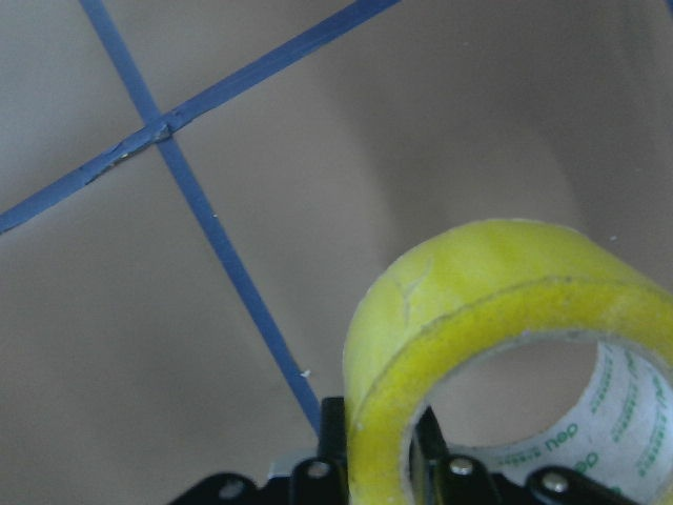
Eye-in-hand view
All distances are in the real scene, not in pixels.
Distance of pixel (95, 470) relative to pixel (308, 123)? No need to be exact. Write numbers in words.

Two hundred twenty-nine millimetres

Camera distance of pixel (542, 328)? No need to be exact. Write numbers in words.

One hundred twenty-two millimetres

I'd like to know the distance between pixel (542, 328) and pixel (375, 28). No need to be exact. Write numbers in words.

One hundred sixty-seven millimetres

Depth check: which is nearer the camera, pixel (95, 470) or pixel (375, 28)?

Pixel (375, 28)

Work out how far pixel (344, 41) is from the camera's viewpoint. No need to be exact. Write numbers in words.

Two hundred thirty-one millimetres

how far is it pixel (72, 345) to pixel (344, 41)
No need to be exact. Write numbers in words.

Two hundred fifteen millimetres

